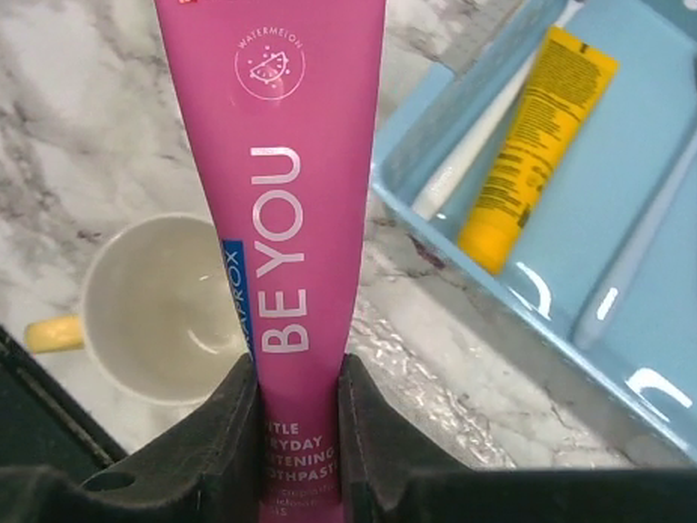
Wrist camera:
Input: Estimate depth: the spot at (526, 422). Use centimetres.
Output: roughly 33.5 centimetres
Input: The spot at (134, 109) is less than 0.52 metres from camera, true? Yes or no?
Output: yes
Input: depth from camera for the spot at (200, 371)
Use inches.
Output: roughly 12.2 inches
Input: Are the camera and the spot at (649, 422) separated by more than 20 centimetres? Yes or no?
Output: yes
